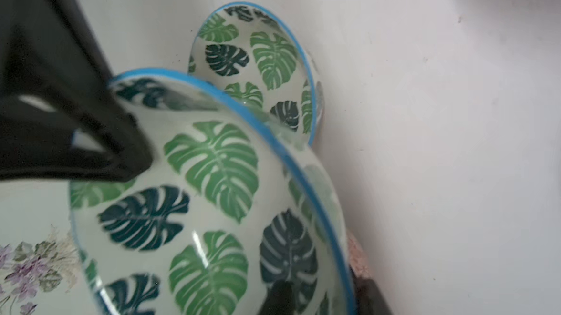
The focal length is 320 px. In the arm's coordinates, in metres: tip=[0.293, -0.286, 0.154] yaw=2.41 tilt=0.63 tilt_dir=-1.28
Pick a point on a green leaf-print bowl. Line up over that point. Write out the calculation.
Green leaf-print bowl: pixel (227, 220)
Where the gripper would land: (438, 162)
Gap right in the picture ~ -0.068 m
Gap up in the picture ~ -0.005 m
Picture right, in the arm's axes = (cos(yaw), sin(yaw)) = (cos(2.41), sin(2.41)) = (-0.744, 0.668)
Picture up, in the arm's axes = (-sin(yaw), cos(yaw)) = (-0.668, -0.744)
Move = gap right * picture right + gap up * picture up = -0.068 * (-0.744, 0.668) + (-0.005) * (-0.668, -0.744) = (0.054, -0.042) m
Target = tip + move = (0.293, -0.286) + (0.054, -0.042) = (0.347, -0.328) m
Length of the move = sqrt(0.054**2 + (-0.042)**2) = 0.068 m
Lined up before moving (within 0.02 m)? 0.068 >= 0.02, so no
